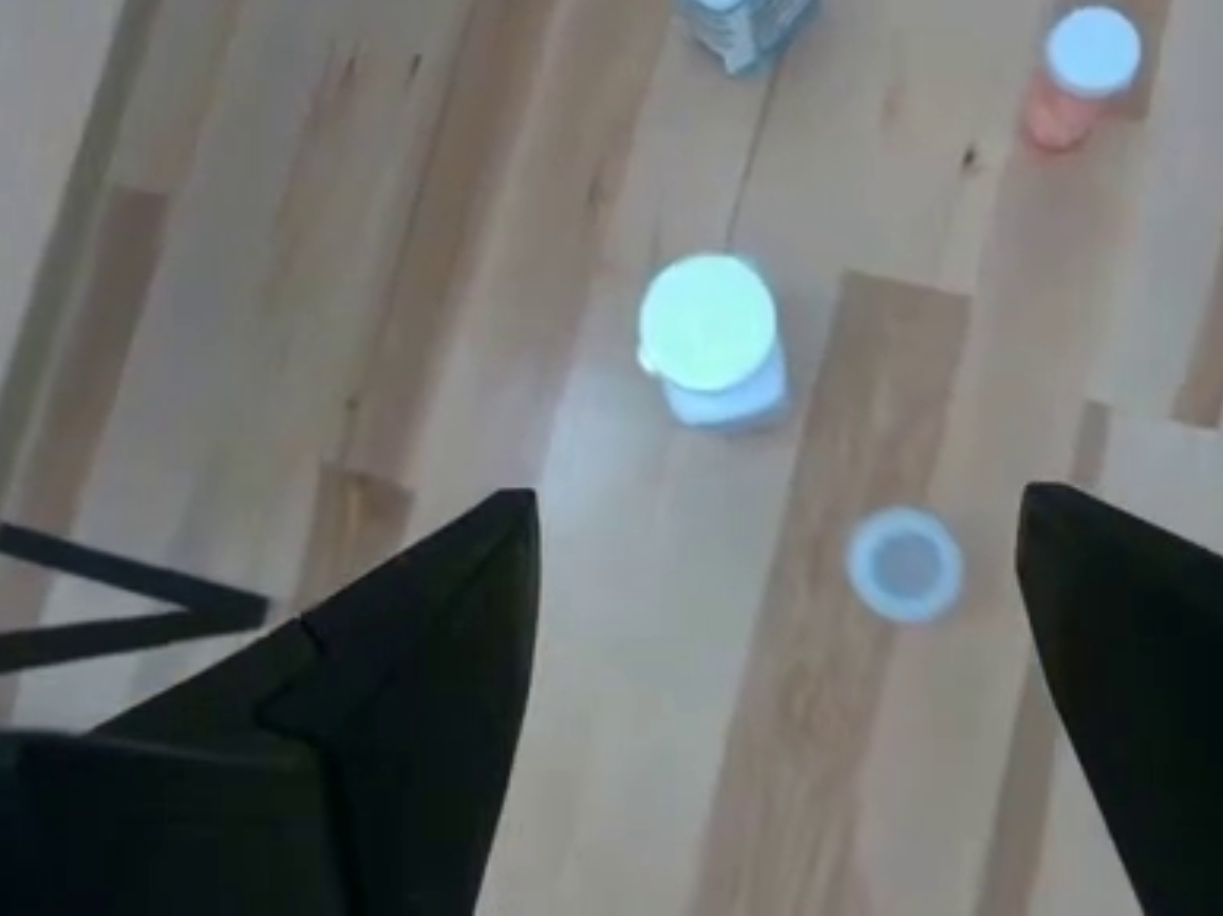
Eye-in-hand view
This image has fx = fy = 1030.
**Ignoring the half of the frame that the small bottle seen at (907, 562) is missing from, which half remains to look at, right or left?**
right

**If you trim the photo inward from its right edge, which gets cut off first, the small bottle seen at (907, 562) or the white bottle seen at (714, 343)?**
the small bottle

